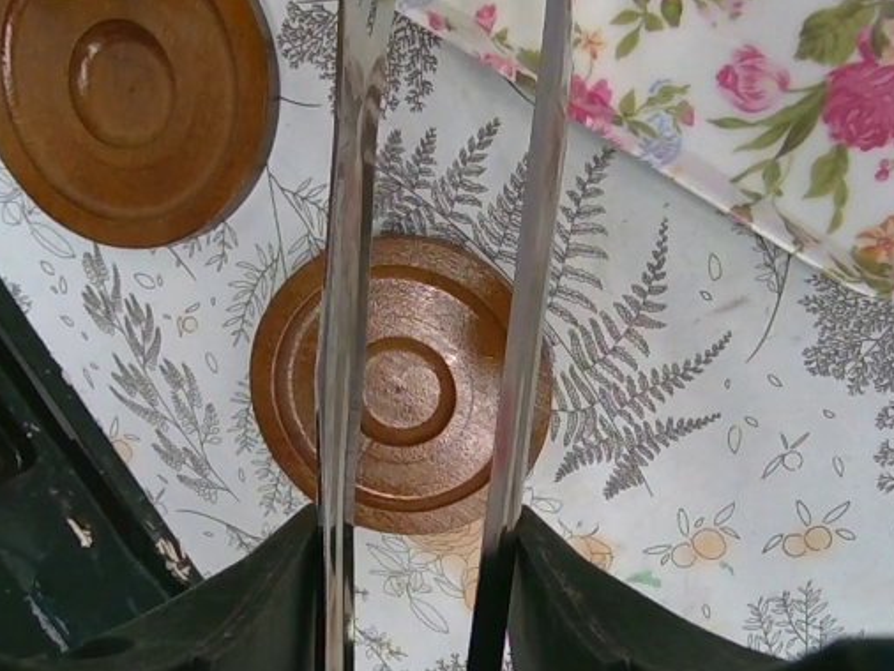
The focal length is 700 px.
[request] The floral tray at pixel (820, 119) is where the round brown saucer at pixel (129, 106) has to end up. Which way does it move, left or right?
(a) right
(b) left
[reply] (a) right
[request] In the direction the gripper is pointing, would moving 0.07 m take the fingertips beyond the floral tray at pixel (820, 119)?
(a) No
(b) Yes
[reply] (a) No
